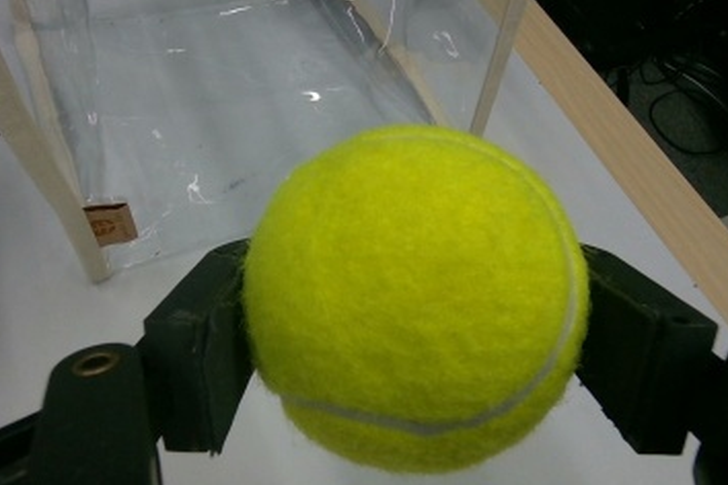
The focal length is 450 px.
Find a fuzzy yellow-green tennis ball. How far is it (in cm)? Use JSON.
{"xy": [418, 299], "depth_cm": 6.8}
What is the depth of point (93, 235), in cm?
20.7
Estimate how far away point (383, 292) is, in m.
0.069
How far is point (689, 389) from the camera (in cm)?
6.9
